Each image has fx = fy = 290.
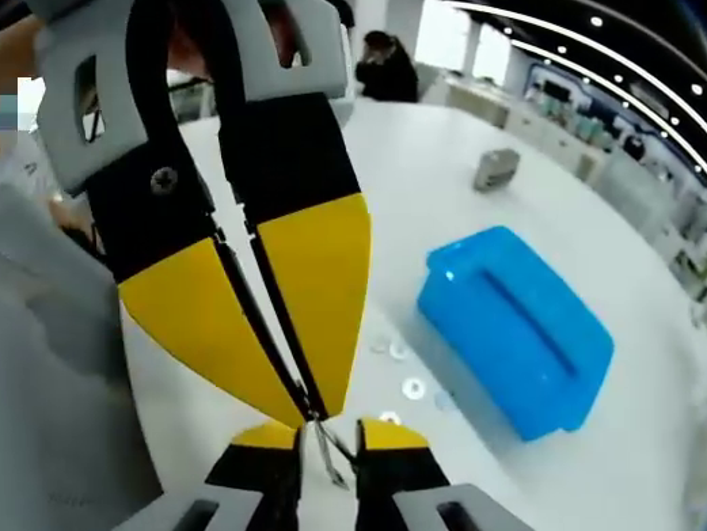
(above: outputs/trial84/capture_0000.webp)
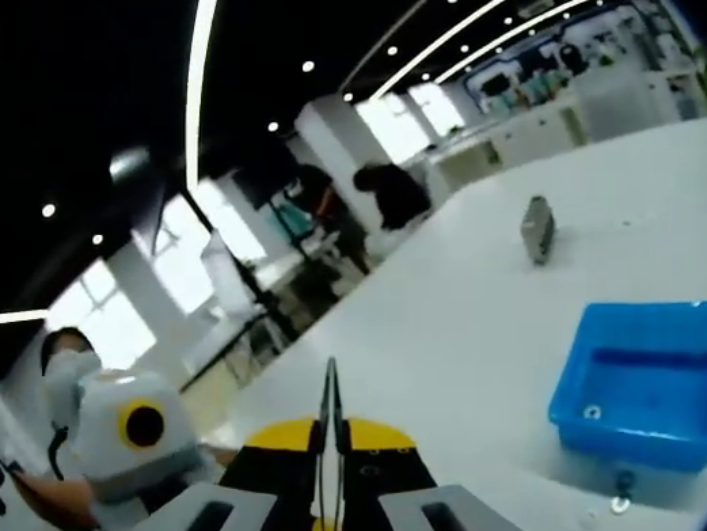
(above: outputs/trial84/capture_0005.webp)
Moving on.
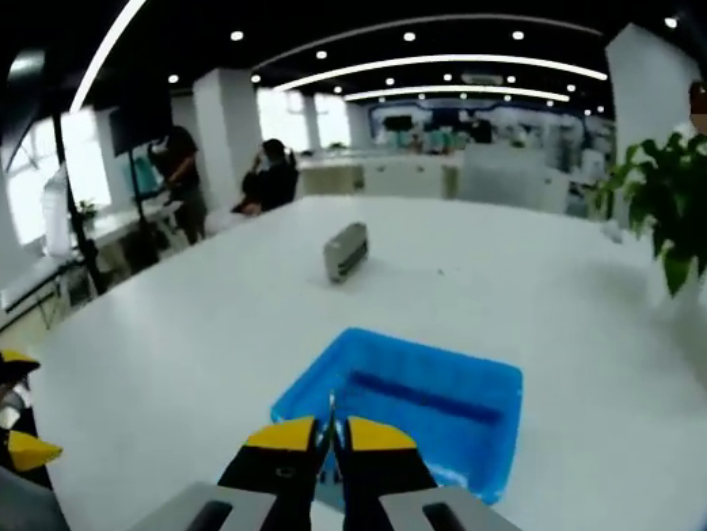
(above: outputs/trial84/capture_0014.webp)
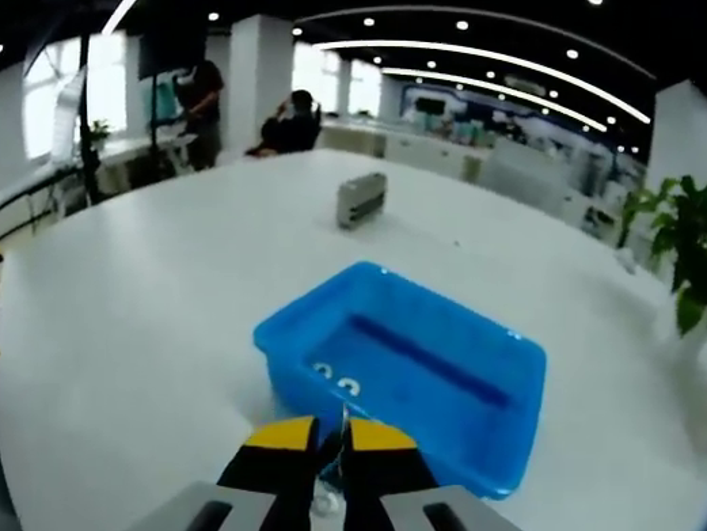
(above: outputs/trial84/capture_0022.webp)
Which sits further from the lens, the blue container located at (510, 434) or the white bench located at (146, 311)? Of the white bench located at (146, 311) and the blue container located at (510, 434), the one with the larger depth is the white bench.
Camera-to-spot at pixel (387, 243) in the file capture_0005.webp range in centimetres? From where the picture was taken, the spot at pixel (387, 243) in the file capture_0005.webp is about 189.9 centimeters away.
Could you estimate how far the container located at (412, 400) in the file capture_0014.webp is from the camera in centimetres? The container located at (412, 400) in the file capture_0014.webp sits 24.5 centimeters from the camera.
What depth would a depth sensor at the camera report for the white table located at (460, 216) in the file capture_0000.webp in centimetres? As far as I can tell, the white table located at (460, 216) in the file capture_0000.webp is 36.4 centimeters from the camera.
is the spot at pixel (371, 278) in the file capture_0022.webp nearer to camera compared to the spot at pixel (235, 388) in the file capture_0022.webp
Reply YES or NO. NO.
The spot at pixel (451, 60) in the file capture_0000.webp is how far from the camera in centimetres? Looking through the camera, the spot at pixel (451, 60) in the file capture_0000.webp is about 391.0 centimeters away.
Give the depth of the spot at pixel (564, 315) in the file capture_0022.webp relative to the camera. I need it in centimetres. The distance between the lens and the spot at pixel (564, 315) in the file capture_0022.webp is 30.5 centimeters.
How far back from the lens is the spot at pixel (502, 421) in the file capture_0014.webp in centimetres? Seen from the camera, the spot at pixel (502, 421) in the file capture_0014.webp lies at a depth of 19.8 centimeters.
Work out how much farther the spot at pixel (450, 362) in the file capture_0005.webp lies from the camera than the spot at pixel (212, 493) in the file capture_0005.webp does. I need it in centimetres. Subtracting the depth of the spot at pixel (212, 493) in the file capture_0005.webp from that of the spot at pixel (450, 362) in the file capture_0005.webp gives 29.5 centimeters.
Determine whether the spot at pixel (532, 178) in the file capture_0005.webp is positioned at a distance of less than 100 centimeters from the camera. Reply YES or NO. YES.
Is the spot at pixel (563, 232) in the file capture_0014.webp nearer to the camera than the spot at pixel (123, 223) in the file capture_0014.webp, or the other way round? Depth-wise, of the spot at pixel (123, 223) in the file capture_0014.webp and the spot at pixel (563, 232) in the file capture_0014.webp, the nearer is the spot at pixel (563, 232) in the file capture_0014.webp.
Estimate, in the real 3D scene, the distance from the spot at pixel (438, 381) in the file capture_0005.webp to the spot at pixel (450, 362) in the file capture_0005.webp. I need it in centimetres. The estimated distance from the spot at pixel (450, 362) in the file capture_0005.webp to the spot at pixel (438, 381) in the file capture_0005.webp is 3.0 centimeters.
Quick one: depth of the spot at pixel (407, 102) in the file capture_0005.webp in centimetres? The z-distance from the camera to the spot at pixel (407, 102) in the file capture_0005.webp is 486.8 centimeters.
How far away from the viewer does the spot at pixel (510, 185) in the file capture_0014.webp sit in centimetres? Along the camera's viewing axis, the spot at pixel (510, 185) in the file capture_0014.webp is 127.8 centimeters out.
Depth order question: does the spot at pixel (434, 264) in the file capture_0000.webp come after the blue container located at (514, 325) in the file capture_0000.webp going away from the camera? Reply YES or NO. NO.
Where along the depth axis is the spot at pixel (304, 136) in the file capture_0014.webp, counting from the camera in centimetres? The spot at pixel (304, 136) in the file capture_0014.webp sits 515.4 centimeters from the camera.
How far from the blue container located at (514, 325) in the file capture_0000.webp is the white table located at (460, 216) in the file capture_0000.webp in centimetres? Taking depth into account, the white table located at (460, 216) in the file capture_0000.webp and the blue container located at (514, 325) in the file capture_0000.webp are 17.3 centimeters apart.
